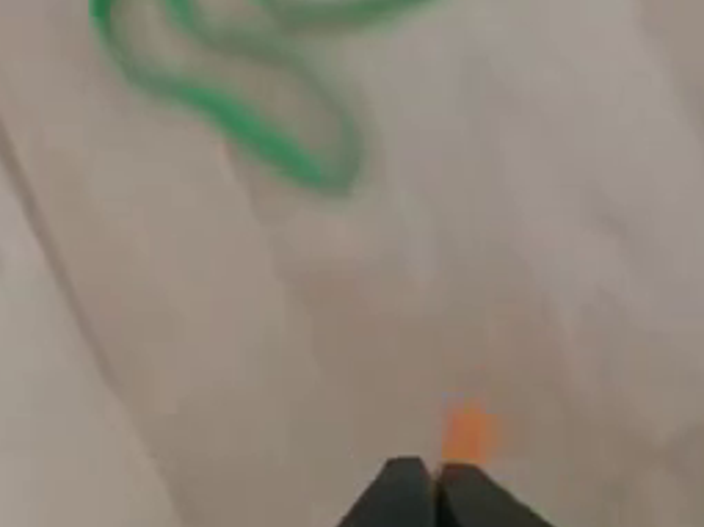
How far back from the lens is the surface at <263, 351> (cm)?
20.0 centimetres.
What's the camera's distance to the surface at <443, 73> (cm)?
19.8 centimetres.
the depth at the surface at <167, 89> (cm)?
20.9 centimetres.
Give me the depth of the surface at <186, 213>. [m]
0.206 metres.
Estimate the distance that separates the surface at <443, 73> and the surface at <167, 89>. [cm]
6.3 centimetres.
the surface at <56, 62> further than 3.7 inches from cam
Yep.
